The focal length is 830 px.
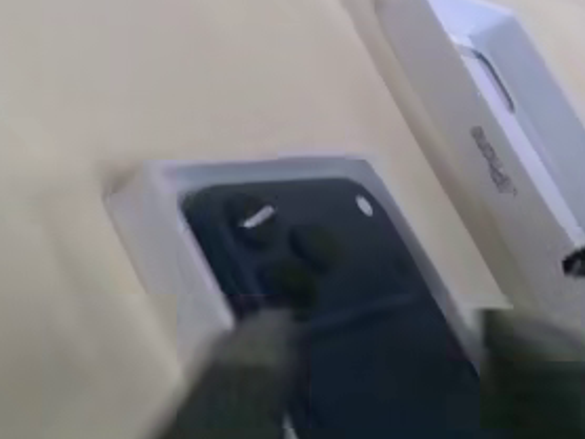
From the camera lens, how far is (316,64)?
12.14 inches

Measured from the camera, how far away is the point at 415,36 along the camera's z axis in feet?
1.17

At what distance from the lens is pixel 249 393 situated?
7.9 cm

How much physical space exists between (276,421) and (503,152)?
0.28m

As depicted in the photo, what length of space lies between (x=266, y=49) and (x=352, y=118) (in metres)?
0.04

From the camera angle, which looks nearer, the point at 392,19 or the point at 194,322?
the point at 194,322

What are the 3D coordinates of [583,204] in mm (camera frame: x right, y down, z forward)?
(136, -7, 385)

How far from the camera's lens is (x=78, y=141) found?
0.21 meters

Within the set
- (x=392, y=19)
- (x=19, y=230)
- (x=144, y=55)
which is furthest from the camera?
(x=392, y=19)

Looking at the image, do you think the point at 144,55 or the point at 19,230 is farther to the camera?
the point at 144,55

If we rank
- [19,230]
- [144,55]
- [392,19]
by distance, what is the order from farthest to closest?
1. [392,19]
2. [144,55]
3. [19,230]

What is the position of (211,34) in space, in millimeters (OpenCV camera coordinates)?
(-26, -59, 271)

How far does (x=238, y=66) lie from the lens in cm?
27.2

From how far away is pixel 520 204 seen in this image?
328 mm

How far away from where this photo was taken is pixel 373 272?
219mm

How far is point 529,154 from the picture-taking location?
0.38 metres

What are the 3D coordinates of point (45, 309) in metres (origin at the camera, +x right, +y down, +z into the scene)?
(-0.052, 0.019, 0.173)

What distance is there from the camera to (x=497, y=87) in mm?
397

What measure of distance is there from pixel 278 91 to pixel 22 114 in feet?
0.34

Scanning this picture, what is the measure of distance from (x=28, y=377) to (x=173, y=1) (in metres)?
0.15

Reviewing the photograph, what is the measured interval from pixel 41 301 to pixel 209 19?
13.3 centimetres

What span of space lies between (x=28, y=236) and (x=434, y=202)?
0.17m
